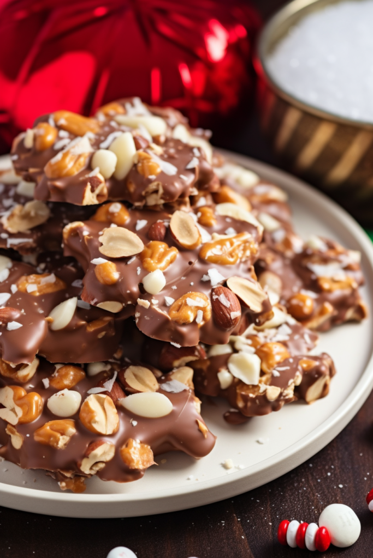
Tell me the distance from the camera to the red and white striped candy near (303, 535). It's roughly 37.8 centimetres from the lens.
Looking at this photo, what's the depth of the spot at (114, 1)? Roughly 55.1 centimetres from the viewpoint.
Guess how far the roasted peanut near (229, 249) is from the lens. About 40.7 centimetres.
